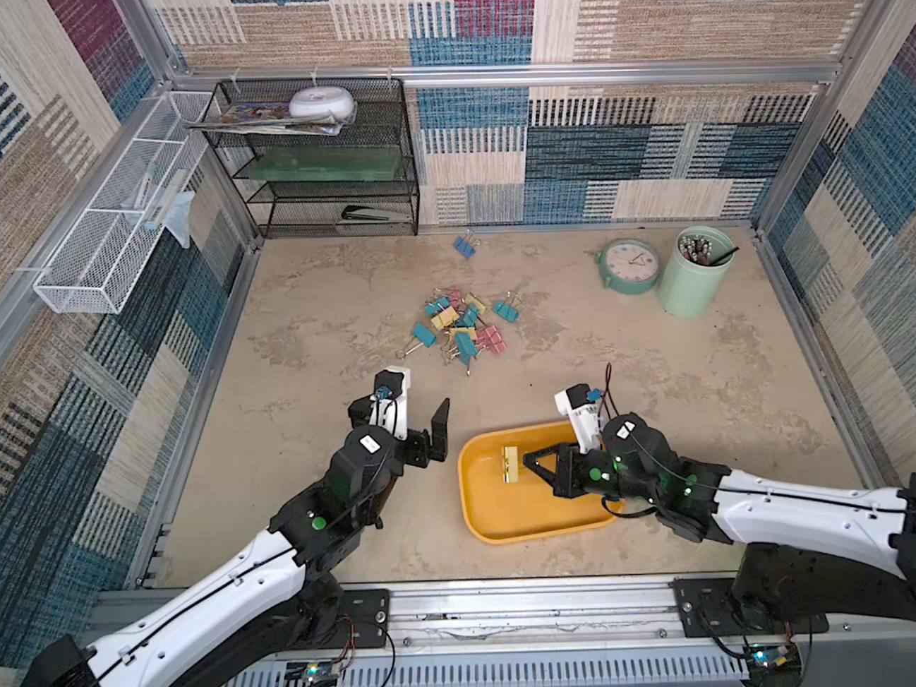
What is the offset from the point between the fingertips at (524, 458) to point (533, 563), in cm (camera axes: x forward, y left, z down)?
0.6, -1.3, 15.8
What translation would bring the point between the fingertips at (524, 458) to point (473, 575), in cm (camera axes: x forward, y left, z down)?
-0.3, 7.5, 17.2
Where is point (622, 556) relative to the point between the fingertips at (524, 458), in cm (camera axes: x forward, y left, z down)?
0.9, -14.8, 15.0
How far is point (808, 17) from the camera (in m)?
0.904
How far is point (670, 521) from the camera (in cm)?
62.2
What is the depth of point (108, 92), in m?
0.813
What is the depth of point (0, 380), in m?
0.626
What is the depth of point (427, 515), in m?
0.844
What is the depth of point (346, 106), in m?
0.901
